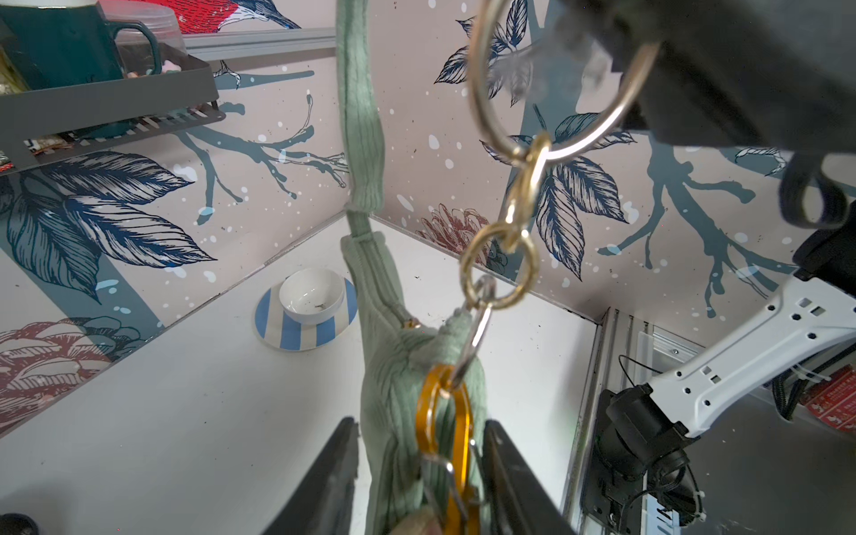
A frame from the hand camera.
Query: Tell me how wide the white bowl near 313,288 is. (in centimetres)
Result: 12.0 cm
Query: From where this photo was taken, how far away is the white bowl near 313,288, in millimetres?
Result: 620 mm
